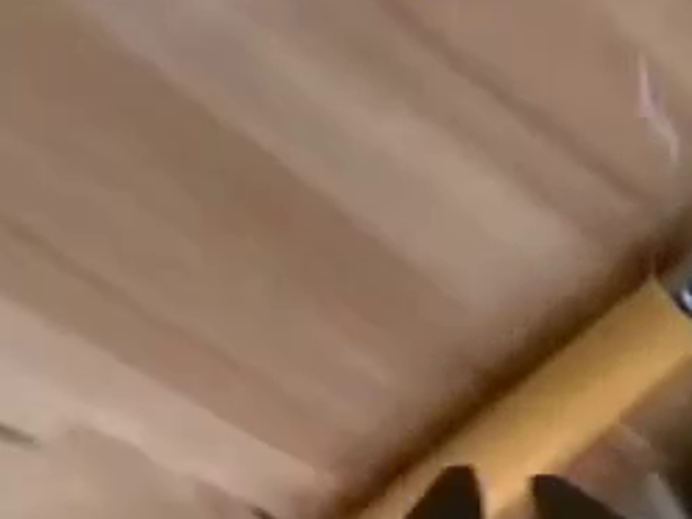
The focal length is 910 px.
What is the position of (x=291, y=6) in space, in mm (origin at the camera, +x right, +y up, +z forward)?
(-5, 24, 92)

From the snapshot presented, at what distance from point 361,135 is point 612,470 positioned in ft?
0.231

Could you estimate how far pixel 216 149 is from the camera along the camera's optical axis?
0.098 meters

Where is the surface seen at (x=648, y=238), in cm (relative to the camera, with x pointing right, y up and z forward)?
(3.8, 0.3, 11.2)

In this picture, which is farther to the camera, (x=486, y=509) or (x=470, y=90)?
(x=486, y=509)

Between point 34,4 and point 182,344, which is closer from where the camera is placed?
point 34,4

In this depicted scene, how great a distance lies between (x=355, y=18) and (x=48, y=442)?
65mm

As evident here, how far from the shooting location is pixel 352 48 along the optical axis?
0.095 metres

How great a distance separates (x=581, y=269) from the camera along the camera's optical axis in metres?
0.113

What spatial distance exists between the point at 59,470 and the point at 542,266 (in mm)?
67

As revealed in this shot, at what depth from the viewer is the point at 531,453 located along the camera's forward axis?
0.122 meters

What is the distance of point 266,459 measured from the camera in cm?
12.3

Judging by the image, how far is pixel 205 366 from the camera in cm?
11.4

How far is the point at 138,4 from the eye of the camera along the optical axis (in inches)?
3.52

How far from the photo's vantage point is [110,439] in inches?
4.63

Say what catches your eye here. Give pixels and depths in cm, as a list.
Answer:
- orange-handled spoon [651,352]: 11.5 cm

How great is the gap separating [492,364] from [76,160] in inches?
2.26
